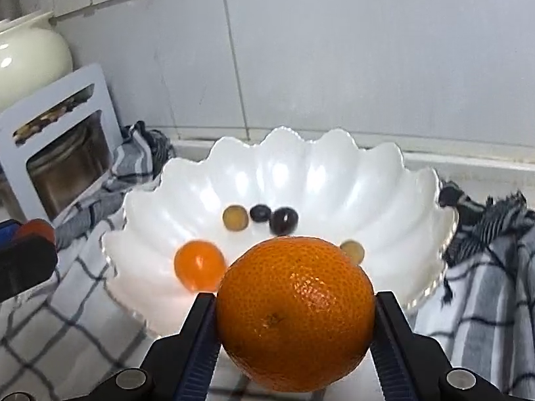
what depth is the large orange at 0.099 m
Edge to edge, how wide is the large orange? 0.043 m
